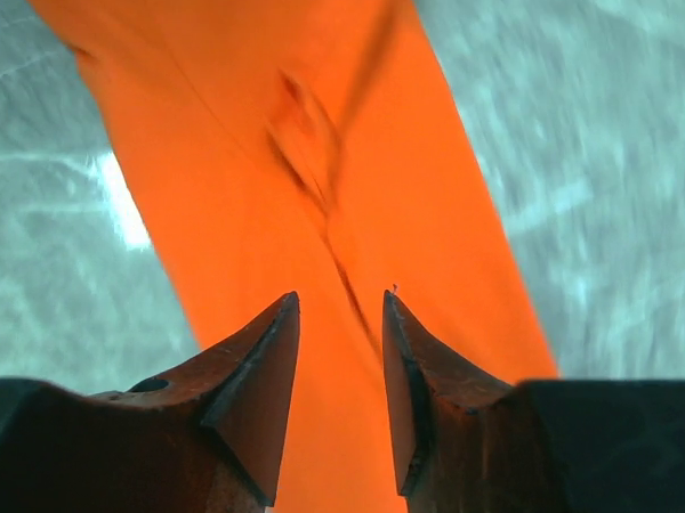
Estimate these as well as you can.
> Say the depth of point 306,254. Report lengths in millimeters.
278
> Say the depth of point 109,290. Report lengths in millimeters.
274
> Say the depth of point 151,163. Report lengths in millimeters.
264
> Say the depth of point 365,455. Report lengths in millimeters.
289
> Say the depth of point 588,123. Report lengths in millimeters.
301
